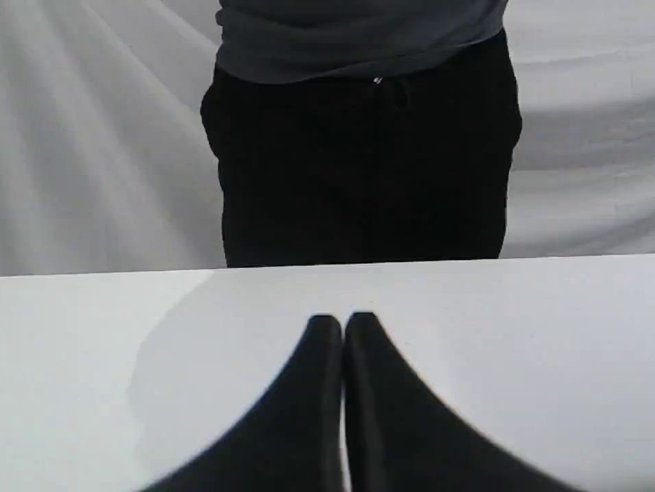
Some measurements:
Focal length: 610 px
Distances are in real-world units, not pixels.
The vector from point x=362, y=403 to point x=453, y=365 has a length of forty-five centimetres.
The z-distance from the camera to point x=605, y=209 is one hundred twenty-nine centimetres.
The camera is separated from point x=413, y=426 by eight centimetres.
